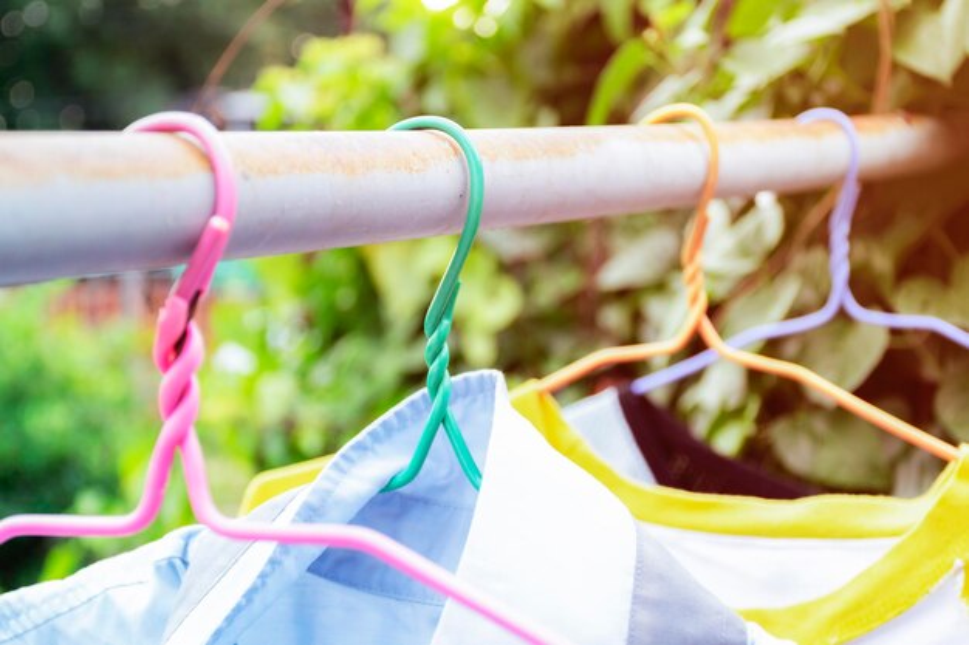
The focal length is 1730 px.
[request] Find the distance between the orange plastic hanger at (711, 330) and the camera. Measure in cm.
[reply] 77.0 cm
